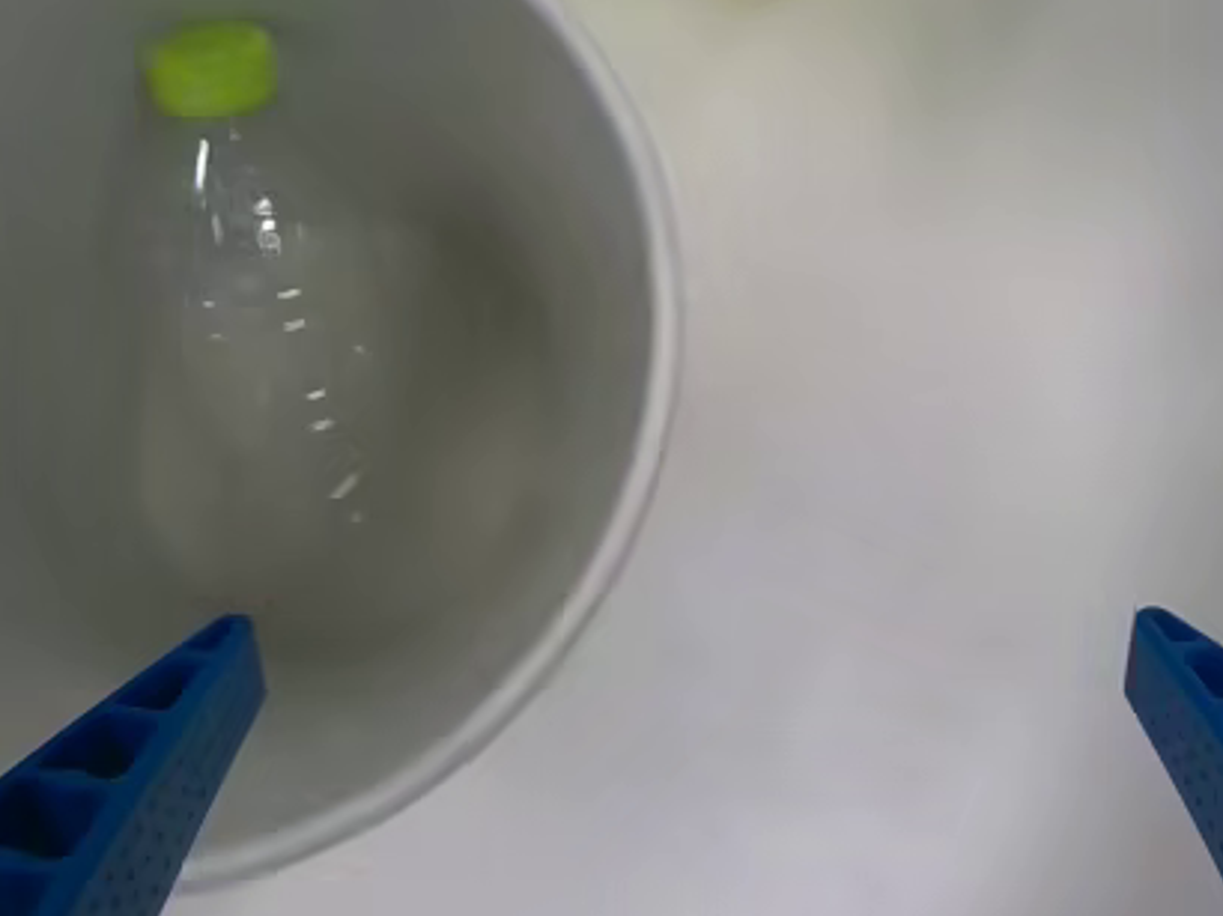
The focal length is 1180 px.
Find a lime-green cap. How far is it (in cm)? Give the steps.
Pixel: (198, 73)
Endpoints: (144, 70), (275, 70)
Apparent span = 275 - 144 = 131 px
Real span ≈ 3.2 cm
Depth = focal length * real span / apparent span = 1180 * 3.2 / 131 = 28.8 cm
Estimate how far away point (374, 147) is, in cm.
35.9
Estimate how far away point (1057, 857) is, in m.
0.439
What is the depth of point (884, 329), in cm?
47.1
